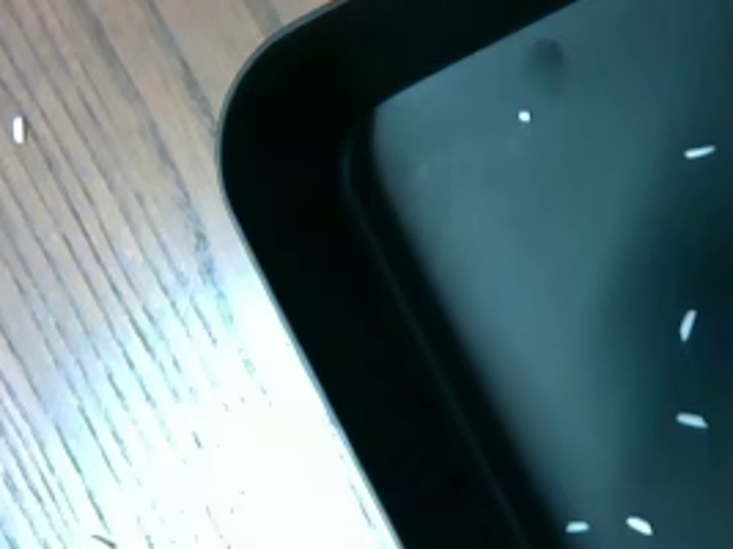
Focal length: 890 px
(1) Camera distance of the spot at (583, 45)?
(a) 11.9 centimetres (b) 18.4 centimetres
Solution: (b) 18.4 centimetres
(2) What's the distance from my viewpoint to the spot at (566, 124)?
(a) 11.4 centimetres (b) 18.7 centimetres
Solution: (b) 18.7 centimetres
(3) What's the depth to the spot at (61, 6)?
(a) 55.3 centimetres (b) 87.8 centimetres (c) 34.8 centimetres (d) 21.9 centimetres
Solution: (d) 21.9 centimetres
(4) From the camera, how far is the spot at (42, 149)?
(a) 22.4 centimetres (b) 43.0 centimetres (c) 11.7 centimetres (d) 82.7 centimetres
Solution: (a) 22.4 centimetres
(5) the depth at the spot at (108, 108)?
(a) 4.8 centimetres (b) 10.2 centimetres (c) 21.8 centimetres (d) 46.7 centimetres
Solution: (c) 21.8 centimetres
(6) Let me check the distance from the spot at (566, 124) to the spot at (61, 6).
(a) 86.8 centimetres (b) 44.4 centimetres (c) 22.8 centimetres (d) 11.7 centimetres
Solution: (d) 11.7 centimetres
